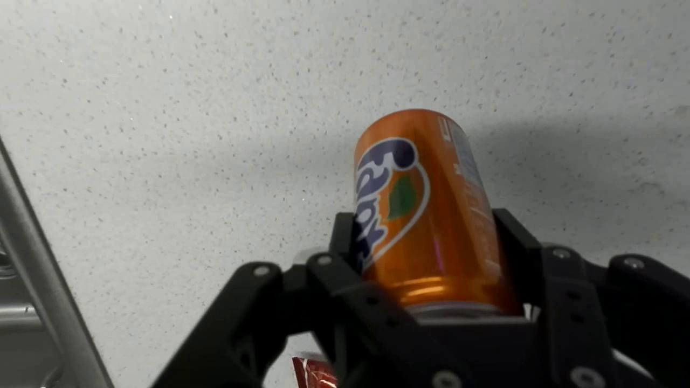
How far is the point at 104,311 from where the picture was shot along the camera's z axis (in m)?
0.385

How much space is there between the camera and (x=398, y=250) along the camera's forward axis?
12.8 cm

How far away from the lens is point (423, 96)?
0.934 ft

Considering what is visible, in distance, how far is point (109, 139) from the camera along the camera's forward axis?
31.5 centimetres

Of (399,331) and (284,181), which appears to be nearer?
(399,331)

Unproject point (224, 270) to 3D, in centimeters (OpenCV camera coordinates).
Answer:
(-11.1, 6.8, 35.5)

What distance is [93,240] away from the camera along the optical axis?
13.90 inches

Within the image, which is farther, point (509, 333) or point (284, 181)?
point (284, 181)

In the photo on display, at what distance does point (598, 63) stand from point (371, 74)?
153 mm

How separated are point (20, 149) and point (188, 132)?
5.78 inches

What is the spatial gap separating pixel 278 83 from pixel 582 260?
0.230 meters

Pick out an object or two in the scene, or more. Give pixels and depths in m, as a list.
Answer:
- can (420,184): 0.143 m

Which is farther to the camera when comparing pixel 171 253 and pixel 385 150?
pixel 171 253

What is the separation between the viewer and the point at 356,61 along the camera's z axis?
0.279 meters

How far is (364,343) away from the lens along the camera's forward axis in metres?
0.087

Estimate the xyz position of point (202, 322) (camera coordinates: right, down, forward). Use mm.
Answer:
(-35, 31, 96)

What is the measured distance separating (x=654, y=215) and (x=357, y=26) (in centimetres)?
26.8

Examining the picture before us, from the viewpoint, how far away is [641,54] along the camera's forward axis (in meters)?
0.264
